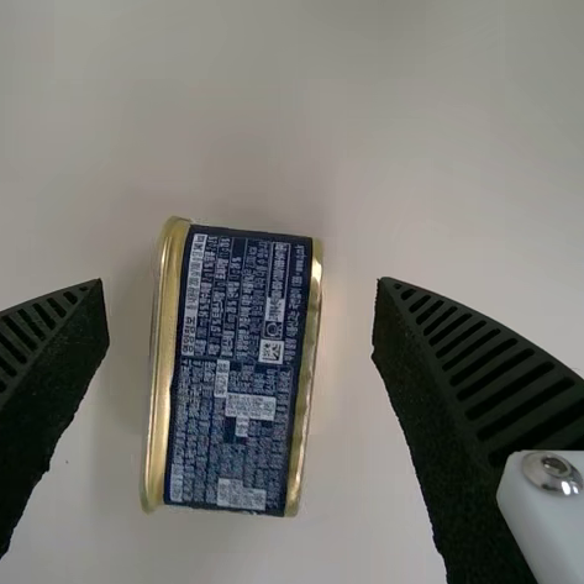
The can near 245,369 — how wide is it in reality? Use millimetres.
The breadth of the can near 245,369 is about 50 millimeters.

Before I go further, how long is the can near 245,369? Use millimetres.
Along its longest axis, the can near 245,369 measures 89 millimeters.

